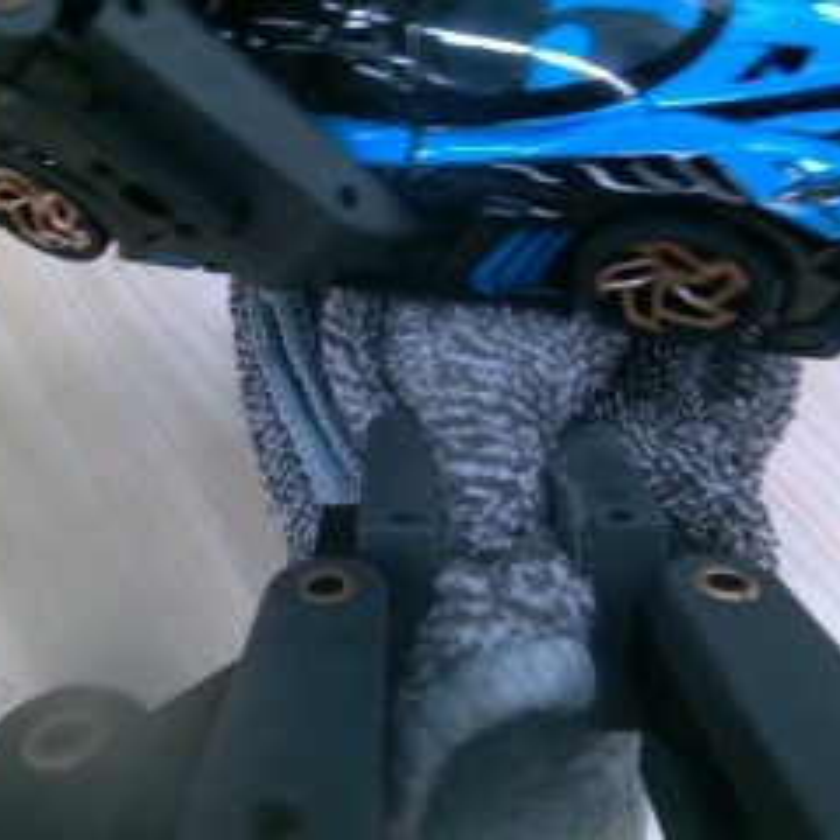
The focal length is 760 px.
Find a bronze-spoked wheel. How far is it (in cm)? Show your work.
Location: (677, 278)
Endpoints: (579, 280), (778, 280)
Apparent size = 778 - 579 = 199 px
Real size: about 2.2 cm
Depth = focal length * real size / apparent size = 760 * 2.2 / 199 = 8.4 cm
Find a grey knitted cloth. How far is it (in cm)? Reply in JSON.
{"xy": [502, 771], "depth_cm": 7.7}
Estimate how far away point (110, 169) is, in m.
0.081
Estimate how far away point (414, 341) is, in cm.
9.1
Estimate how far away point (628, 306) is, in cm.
9.3
